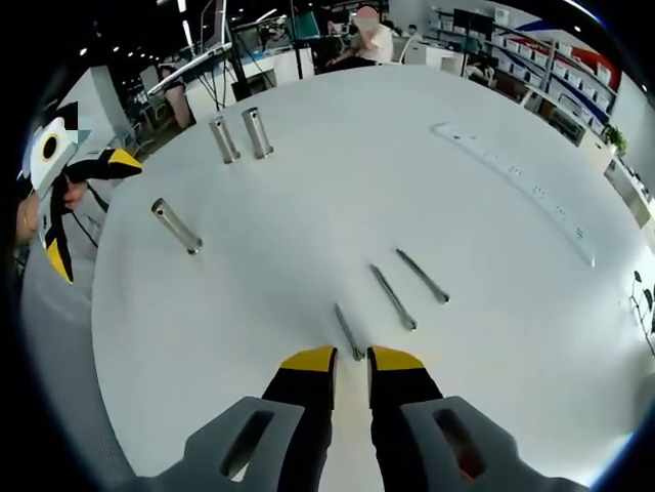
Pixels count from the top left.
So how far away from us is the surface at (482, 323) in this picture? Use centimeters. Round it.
12 cm

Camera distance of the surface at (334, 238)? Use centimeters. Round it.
17 cm

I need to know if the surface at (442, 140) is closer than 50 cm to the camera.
Yep

